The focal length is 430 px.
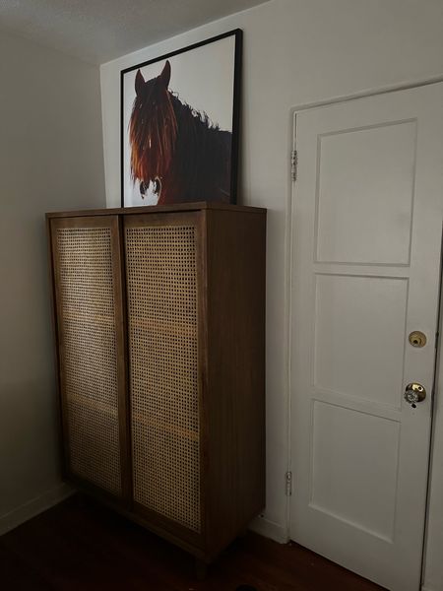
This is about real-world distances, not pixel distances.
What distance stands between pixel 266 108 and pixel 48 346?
1.69 meters

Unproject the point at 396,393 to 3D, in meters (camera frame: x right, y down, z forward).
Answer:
(0.71, 0.40, 1.74)

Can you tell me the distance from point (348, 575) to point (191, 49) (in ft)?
8.48

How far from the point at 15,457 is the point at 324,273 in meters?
1.86

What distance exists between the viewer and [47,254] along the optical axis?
2.33m

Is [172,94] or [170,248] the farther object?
[172,94]

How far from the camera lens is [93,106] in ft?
8.30

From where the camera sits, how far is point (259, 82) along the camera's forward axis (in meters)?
1.95

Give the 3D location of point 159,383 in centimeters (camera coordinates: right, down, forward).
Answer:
(-27, 39, 190)

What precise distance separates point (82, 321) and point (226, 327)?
83 cm

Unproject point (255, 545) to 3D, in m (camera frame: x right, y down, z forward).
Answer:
(0.17, 1.24, 2.13)

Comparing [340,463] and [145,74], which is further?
[145,74]

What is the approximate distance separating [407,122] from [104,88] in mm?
1785

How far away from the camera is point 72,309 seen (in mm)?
2211

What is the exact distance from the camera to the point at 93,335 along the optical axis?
2.13m

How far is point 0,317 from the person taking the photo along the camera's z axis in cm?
217

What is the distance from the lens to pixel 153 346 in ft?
6.23

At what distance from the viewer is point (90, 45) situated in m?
2.28

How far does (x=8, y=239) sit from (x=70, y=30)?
108 centimetres

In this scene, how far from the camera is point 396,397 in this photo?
5.72ft
